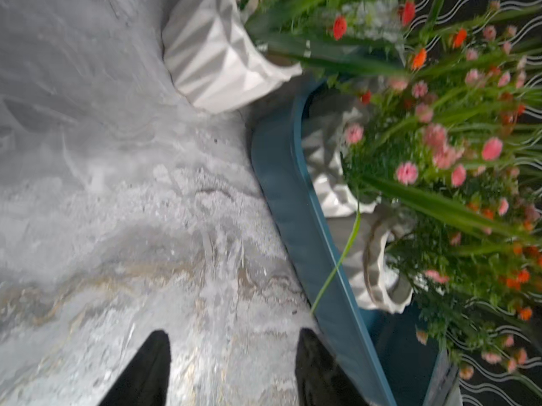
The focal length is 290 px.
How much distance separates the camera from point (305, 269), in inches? That's 11.0 in.
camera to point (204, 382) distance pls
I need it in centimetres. Roughly 22.5 cm from the viewpoint.
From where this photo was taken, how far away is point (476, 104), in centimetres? Maybe 21.2 cm.
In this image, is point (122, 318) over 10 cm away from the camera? yes
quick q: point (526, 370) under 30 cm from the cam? no
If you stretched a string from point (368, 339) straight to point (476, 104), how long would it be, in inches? Straight line: 7.6 in.
